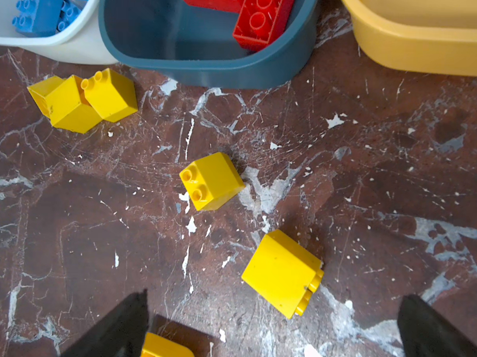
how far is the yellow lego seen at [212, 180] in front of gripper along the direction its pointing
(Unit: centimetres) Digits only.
10
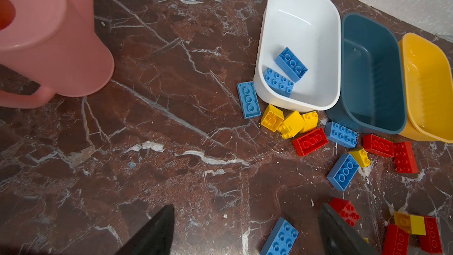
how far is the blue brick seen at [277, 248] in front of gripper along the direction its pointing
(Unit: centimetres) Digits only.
9
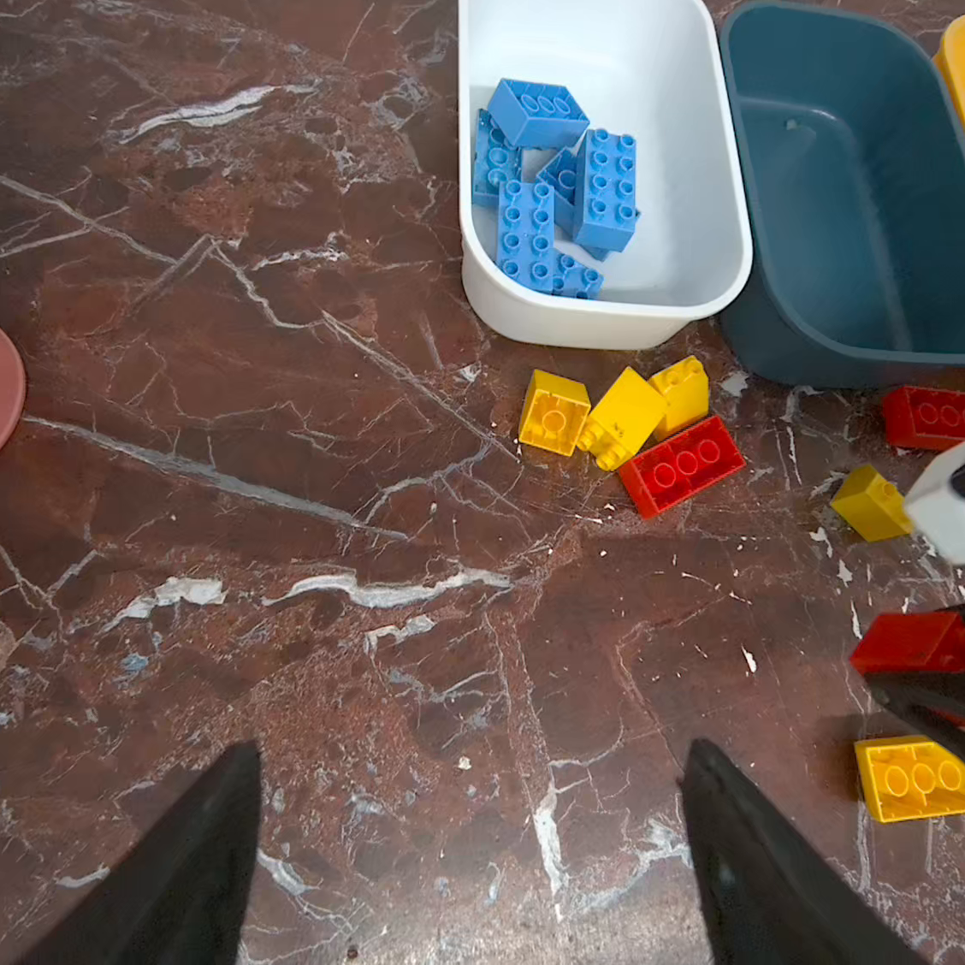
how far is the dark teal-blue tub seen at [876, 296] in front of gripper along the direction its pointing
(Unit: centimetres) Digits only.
34
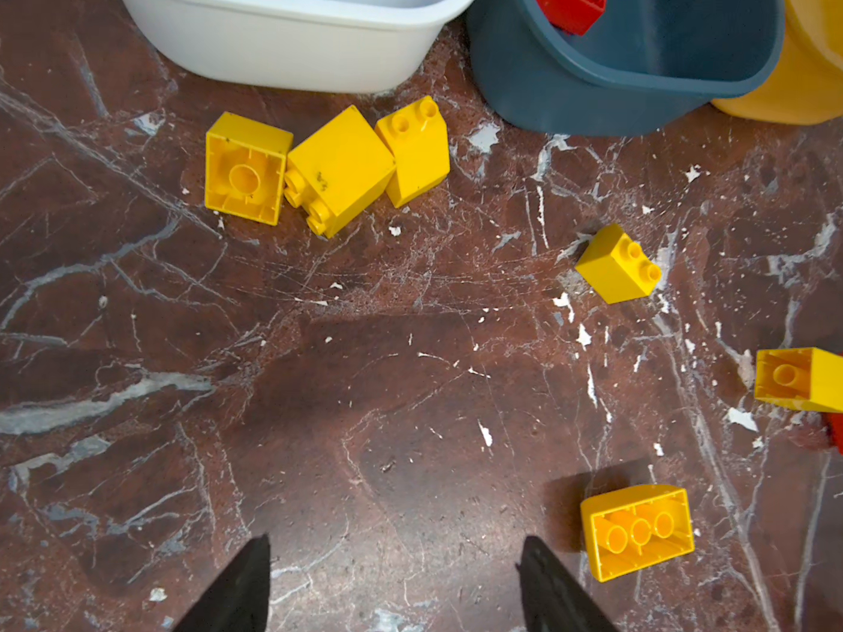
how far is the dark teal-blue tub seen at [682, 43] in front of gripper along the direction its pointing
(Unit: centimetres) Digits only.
24
